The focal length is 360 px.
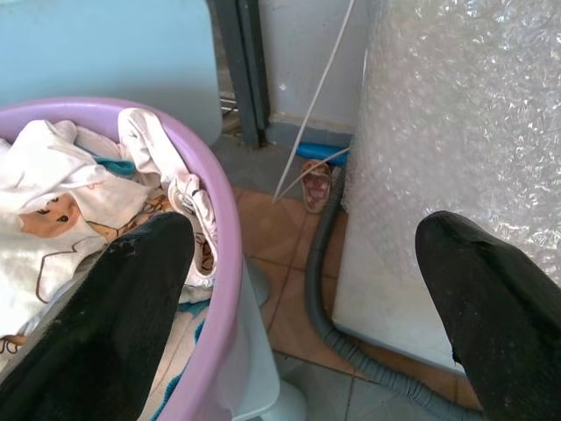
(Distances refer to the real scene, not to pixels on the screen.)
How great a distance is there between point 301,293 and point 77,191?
65.5 centimetres

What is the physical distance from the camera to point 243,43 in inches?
31.89

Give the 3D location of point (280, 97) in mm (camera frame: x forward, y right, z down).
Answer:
(936, -5, -296)

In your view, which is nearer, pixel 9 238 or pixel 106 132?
pixel 9 238

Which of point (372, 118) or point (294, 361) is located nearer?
point (372, 118)

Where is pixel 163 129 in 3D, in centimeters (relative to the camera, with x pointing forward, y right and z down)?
(27.7, -9.3, -6.3)

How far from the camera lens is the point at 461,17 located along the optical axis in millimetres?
161

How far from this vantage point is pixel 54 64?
328 millimetres

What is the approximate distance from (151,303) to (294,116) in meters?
0.938

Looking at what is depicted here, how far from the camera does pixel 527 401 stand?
2.36 inches

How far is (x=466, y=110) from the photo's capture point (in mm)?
187

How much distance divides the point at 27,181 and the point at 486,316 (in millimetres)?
305

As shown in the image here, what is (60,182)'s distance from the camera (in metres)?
0.264

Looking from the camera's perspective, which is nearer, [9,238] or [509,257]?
[509,257]

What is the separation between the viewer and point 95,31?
31.9 cm

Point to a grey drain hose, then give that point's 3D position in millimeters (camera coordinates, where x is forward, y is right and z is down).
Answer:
[316,297], at (810, 76, 200)

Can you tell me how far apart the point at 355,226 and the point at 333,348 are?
517mm

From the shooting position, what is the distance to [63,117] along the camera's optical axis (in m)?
0.305
